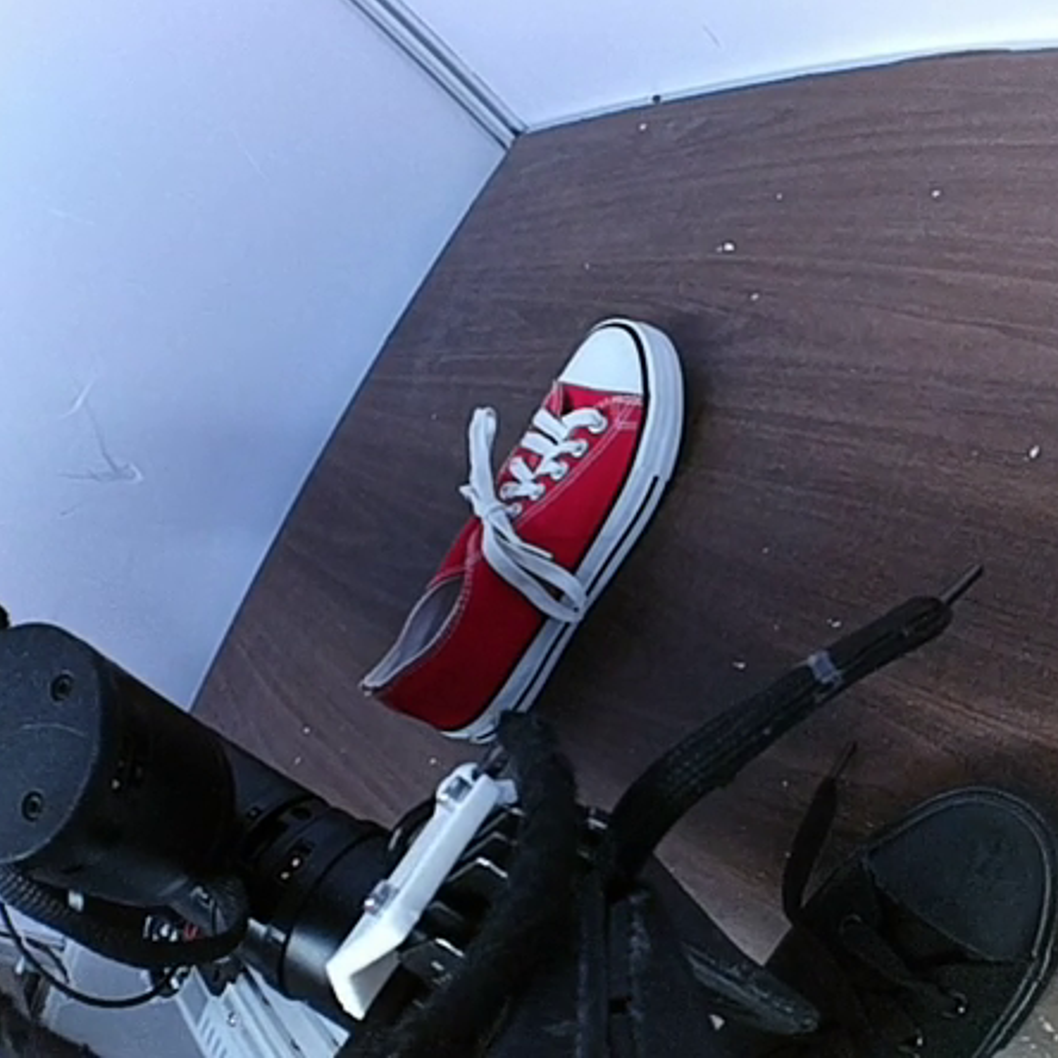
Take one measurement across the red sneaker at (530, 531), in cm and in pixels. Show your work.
Real span ≈ 23.8 cm
Endpoints: (437, 727), (631, 323)
Apparent span = sqrt((631 - 437)^2 + (727 - 323)^2) = 448 px
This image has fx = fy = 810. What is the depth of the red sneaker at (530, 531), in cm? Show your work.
Depth = focal length * real span / apparent span = 810 * 23.8 / 448 = 43.0 cm
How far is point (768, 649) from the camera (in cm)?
34.6
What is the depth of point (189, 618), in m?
0.693
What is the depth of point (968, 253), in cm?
37.6
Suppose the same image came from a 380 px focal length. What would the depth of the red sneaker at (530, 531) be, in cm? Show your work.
Depth = focal length * real span / apparent span = 380 * 23.8 / 448 = 20.2 cm
